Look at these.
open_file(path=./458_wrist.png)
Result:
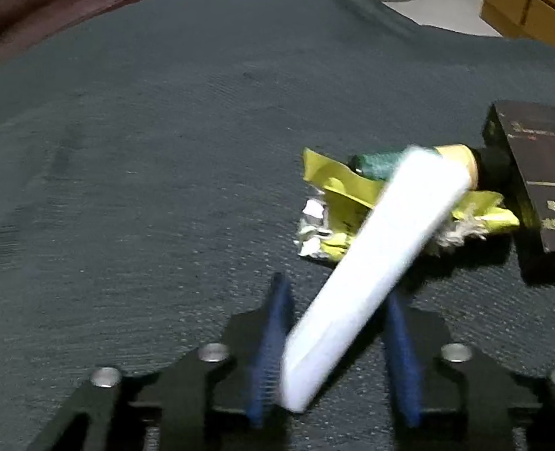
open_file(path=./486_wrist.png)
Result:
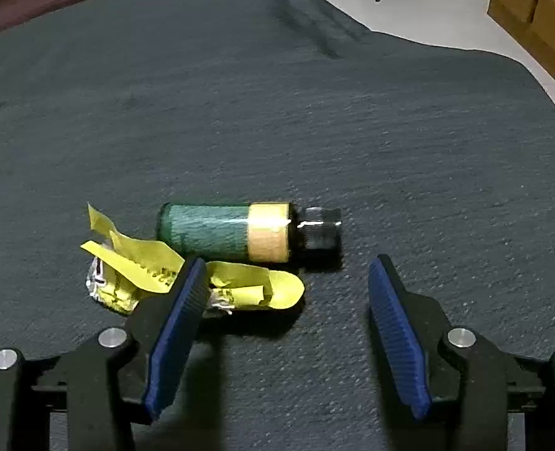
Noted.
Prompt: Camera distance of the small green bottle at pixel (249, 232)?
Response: 14.0cm

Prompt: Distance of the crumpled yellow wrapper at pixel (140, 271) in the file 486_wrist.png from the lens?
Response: 13.4cm

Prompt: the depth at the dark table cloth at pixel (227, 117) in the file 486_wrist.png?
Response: 20.2cm

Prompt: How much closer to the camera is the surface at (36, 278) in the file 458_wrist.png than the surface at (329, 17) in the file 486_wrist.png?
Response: 18.4cm

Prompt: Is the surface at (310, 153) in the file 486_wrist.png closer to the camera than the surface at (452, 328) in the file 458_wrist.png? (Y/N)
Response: N

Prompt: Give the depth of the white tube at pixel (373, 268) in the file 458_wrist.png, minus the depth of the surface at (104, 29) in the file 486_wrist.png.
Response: -21.1cm

